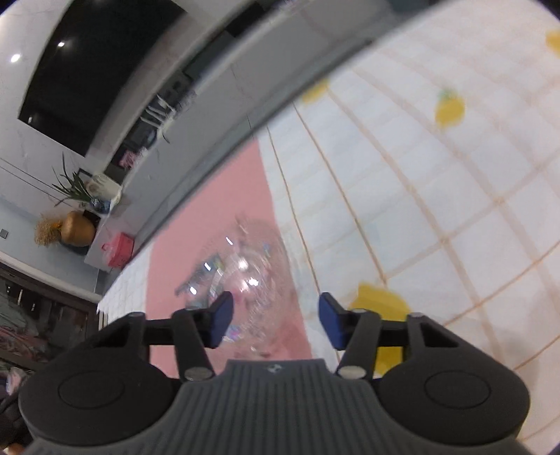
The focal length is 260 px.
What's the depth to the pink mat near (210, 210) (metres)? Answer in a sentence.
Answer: The pink mat near (210, 210) sits 0.351m from the camera.
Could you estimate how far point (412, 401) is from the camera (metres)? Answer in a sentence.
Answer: From where the picture was taken, point (412, 401) is about 0.043m away.
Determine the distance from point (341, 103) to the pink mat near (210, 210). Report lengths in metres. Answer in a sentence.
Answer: The direct distance between point (341, 103) and the pink mat near (210, 210) works out to 0.217m.
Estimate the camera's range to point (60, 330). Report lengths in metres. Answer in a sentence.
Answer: The distance between the lens and point (60, 330) is 1.922m.
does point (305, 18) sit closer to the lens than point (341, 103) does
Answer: no
